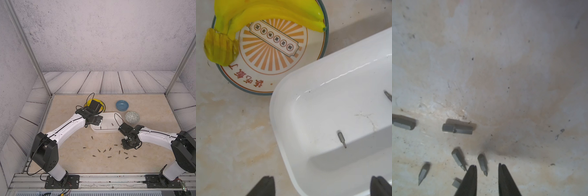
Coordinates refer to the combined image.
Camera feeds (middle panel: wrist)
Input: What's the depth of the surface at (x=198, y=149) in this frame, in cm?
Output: 28.2 cm.
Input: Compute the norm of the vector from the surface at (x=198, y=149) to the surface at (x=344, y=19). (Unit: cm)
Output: 32.6 cm.
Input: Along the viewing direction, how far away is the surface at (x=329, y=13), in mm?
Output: 250 mm.
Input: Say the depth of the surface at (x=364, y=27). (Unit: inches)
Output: 9.2 in.
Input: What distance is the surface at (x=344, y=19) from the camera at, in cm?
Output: 24.3 cm.
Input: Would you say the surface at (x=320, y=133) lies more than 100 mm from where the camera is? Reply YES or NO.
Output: YES.
